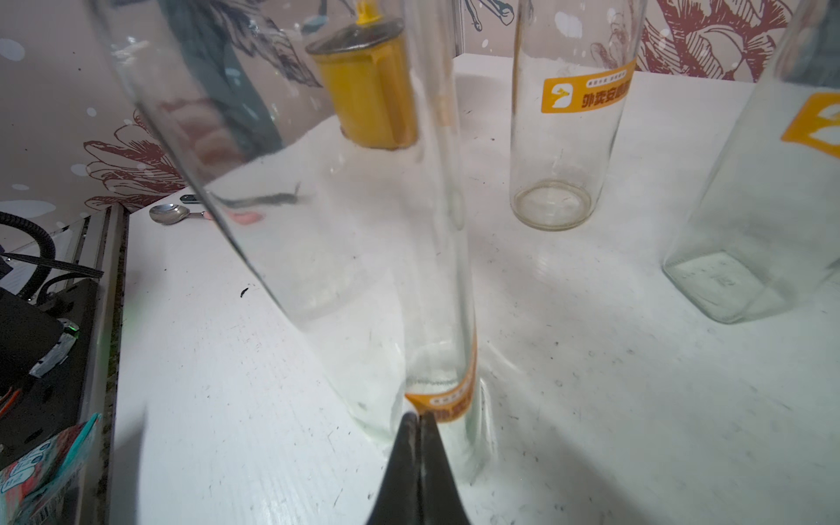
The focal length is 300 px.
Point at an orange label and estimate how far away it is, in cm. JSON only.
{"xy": [590, 92], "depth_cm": 17.8}
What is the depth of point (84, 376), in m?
0.251
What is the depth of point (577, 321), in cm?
20.1
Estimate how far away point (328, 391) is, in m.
0.202
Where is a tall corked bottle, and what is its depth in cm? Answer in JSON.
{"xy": [759, 274], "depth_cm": 19.1}
